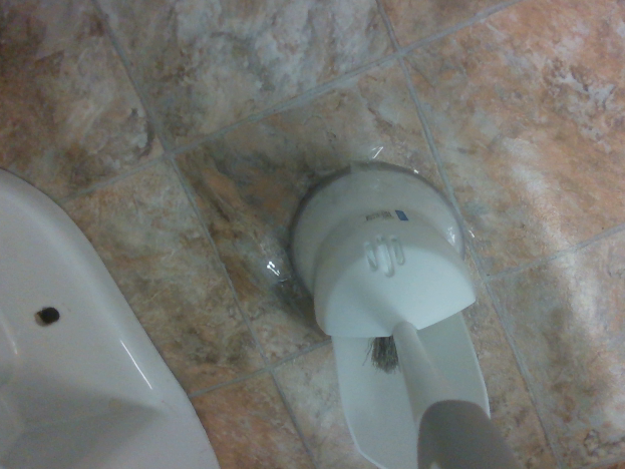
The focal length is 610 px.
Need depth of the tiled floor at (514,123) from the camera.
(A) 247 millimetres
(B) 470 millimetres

(B)

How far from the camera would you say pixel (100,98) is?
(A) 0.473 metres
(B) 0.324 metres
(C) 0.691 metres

(A)

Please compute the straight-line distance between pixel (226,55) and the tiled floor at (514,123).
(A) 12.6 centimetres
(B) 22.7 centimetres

(B)

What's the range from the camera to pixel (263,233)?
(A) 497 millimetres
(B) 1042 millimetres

(A)

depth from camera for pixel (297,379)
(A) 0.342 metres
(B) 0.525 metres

(B)

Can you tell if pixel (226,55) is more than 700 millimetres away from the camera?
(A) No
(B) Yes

(A)

